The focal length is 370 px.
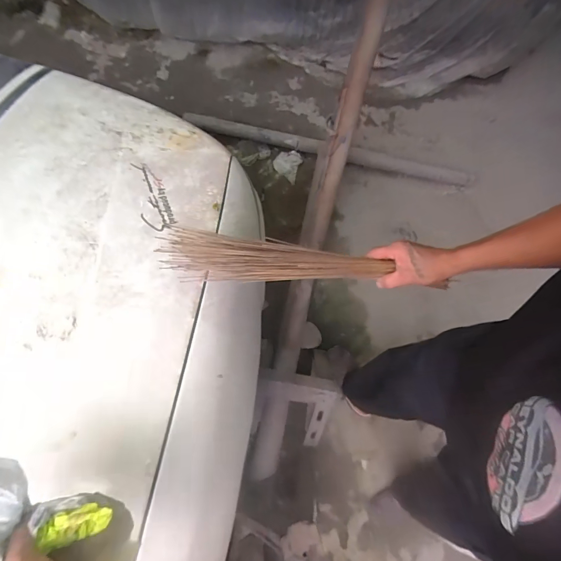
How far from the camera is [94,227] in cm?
69.6

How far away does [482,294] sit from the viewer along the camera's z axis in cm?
131.4

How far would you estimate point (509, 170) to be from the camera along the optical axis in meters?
1.565

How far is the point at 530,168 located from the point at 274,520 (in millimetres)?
1650

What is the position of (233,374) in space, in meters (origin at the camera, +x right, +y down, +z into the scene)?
(-0.085, 0.170, 0.663)

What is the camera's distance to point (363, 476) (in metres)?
1.232

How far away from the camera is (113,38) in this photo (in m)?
1.661

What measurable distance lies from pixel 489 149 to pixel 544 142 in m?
0.222

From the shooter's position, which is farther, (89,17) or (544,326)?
(89,17)

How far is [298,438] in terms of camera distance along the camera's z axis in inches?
48.54

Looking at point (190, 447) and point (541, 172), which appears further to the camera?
point (541, 172)

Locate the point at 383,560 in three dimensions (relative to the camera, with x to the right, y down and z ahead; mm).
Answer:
(336, 914, 1195)

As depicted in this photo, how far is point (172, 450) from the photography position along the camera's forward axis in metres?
0.582

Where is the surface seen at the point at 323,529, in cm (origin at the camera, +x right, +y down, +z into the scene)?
(14.1, 81.7, 120.1)

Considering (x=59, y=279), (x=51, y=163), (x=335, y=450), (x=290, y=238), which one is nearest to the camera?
(x=59, y=279)

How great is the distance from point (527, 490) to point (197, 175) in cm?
76.0

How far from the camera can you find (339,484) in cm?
120.5

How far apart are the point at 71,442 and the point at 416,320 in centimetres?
116.1

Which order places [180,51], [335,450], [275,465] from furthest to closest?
[180,51], [335,450], [275,465]

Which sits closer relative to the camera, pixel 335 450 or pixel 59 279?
pixel 59 279

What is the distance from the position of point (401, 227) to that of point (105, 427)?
131.1cm

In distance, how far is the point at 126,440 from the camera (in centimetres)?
56.9

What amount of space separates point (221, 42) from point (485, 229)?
1431mm
